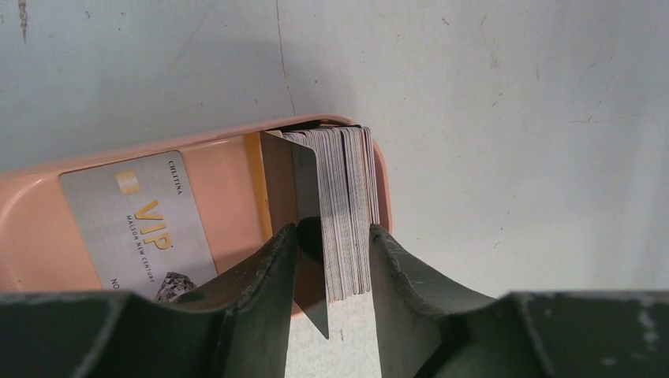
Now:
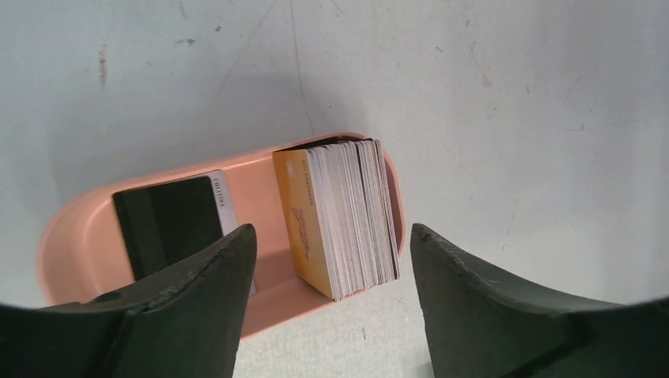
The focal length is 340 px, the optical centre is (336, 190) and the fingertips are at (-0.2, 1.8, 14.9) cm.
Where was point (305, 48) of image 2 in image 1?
[288, 9]
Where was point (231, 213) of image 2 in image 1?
[191, 202]
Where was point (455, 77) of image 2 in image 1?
[461, 55]
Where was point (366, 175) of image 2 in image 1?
[351, 166]
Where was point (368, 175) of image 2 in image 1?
[353, 166]
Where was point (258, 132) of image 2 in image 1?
[228, 108]
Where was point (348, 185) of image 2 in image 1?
[329, 177]
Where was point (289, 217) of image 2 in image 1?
[262, 210]
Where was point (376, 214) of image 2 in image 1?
[360, 211]
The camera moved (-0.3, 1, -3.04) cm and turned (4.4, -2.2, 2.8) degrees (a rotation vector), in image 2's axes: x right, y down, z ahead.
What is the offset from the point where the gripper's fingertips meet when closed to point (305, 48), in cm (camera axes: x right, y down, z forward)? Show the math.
Same point in image 1: (288, 9)
Lens distortion: small
Without the rotation = (288, 9) rotated by (-4.4, 2.2, -2.8) degrees = (295, 44)
Parallax in x = 295 − 305 = -10 px
Pixels from centre = 295 − 336 = -41 px
Depth = (focal length × move right − pixels from centre × move ahead) / parallax = (340 × (-0.3) − (-41) × (-3.04)) / (-10) = (-102 − 124.64) / (-10) = -226.64 / (-10) = 22.7 cm
Right of the camera = (x − centre x) × depth / focal length = (305 − 336) × 22.7 / 340 = -2.1 cm
Down from the camera = (y − centre y) × depth / focal length = (48 − 190) × 22.7 / 340 = -9.5 cm
Offset = (right, down, depth) − fingertips = (-2.1, -9.5, 22.7) − (-0.2, 1.8, 14.9) = (-1.9, -11.3, 7.8) cm
Between the fingers? no
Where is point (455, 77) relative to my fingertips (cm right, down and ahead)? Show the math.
Same point in image 1: (461, 55)
Lens distortion: small
Without the rotation = (461, 55) rotated by (-4.4, 2.2, -2.8) degrees = (466, 77)
Parallax in x = 466 − 455 = 11 px
Pixels from centre = 466 − 336 = 130 px
Depth = (focal length × move right − pixels from centre × move ahead) / parallax = (340 × (-0.3) − 130 × (-3.04)) / 11 = (-102 − (-395.2)) / 11 = 293.2 / 11 = 26.7 cm
Right of the camera = (x − centre x) × depth / focal length = (455 − 336) × 26.7 / 340 = 9.3 cm
Down from the camera = (y − centre y) × depth / focal length = (77 − 190) × 26.7 / 340 = -8.9 cm
Offset = (right, down, depth) − fingertips = (9.3, -8.9, 26.7) − (-0.2, 1.8, 14.9) = (9.5, -10.7, 11.8) cm
Between the fingers? no
